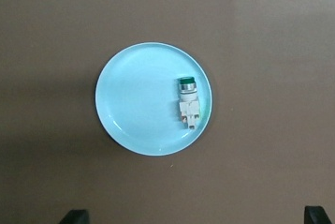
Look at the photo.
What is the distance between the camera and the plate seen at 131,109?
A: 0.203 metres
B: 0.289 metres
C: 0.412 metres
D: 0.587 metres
D

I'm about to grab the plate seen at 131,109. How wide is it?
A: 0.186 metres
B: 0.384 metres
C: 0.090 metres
A

